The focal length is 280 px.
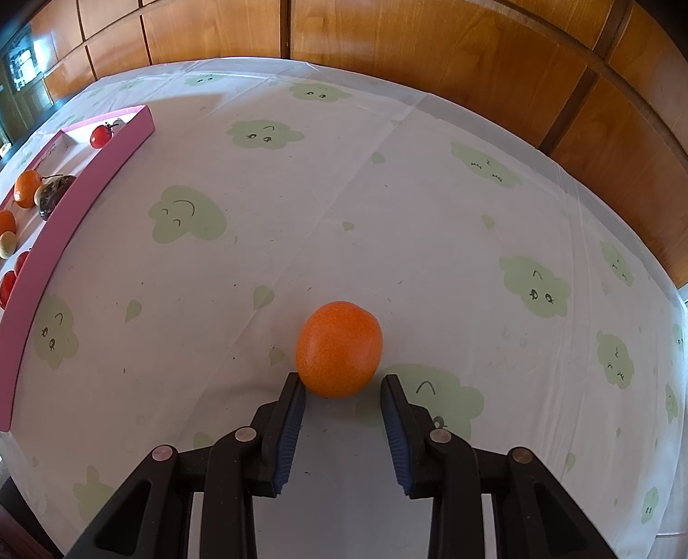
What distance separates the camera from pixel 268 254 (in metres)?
0.148

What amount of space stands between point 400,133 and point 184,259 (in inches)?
7.70

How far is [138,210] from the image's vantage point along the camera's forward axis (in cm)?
15.6

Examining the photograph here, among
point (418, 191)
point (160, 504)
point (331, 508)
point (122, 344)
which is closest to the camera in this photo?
point (160, 504)

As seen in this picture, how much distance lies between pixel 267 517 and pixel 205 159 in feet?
0.759

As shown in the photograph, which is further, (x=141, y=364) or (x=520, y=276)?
(x=520, y=276)

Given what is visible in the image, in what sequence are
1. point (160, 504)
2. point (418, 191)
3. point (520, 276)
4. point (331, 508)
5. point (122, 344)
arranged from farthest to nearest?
point (418, 191) > point (520, 276) > point (122, 344) > point (331, 508) > point (160, 504)

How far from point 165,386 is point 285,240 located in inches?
3.94

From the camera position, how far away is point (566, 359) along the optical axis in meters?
0.136

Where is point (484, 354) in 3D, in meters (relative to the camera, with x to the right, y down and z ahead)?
(0.075, 0.039, 0.133)

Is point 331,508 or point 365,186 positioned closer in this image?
point 331,508

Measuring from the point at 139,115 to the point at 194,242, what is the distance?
0.163 meters

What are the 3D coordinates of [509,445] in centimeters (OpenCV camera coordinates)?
(8.8, 8.5, 11.0)

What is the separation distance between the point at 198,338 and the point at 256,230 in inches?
2.72

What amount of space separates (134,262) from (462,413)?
0.203 m

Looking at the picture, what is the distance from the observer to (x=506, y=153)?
234mm

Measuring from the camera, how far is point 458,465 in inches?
2.32

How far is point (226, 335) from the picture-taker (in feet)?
0.408

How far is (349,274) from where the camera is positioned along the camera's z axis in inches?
5.80

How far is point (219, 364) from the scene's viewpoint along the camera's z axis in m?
0.117

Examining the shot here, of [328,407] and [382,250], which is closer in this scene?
[328,407]

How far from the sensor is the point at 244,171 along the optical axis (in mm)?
179

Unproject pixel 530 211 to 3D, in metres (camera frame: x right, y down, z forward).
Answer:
(0.157, -0.061, 0.195)
